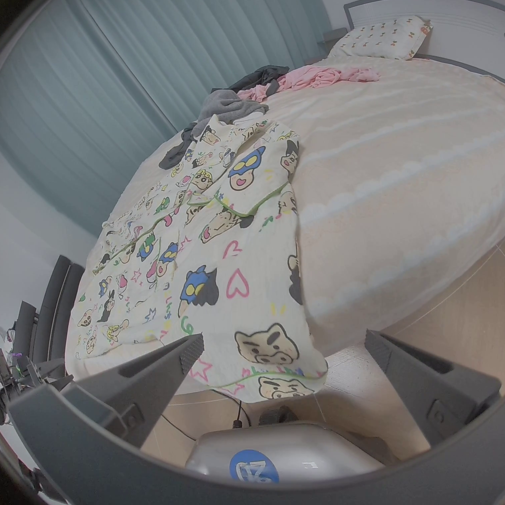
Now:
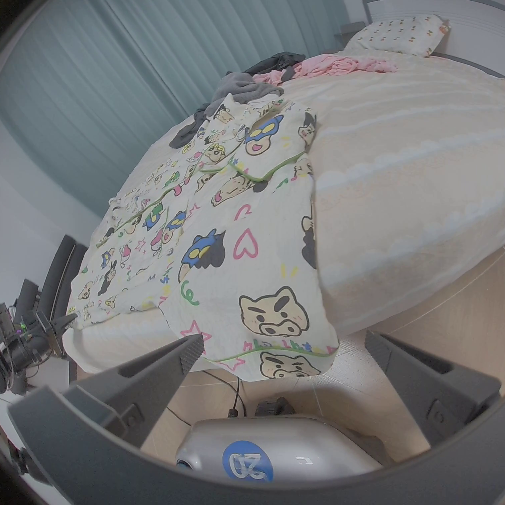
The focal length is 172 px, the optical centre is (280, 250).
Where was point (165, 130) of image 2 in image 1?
[154, 148]
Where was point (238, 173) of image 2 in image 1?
[224, 208]
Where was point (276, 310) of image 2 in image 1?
[269, 343]
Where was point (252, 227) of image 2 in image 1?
[242, 267]
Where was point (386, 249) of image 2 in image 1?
[367, 279]
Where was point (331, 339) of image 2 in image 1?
[320, 364]
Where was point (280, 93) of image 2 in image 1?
[265, 110]
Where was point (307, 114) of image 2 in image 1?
[289, 142]
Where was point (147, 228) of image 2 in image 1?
[142, 258]
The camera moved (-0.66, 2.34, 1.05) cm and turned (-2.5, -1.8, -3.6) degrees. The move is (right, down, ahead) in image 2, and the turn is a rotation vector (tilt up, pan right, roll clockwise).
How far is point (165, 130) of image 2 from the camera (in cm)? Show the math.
In image 1: (154, 148)
Lens distortion: too large to triangulate
Estimated depth ≈ 118.9 cm
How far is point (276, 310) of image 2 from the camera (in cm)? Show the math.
In image 1: (269, 343)
Lens distortion: too large to triangulate
Estimated depth ≈ 11.1 cm
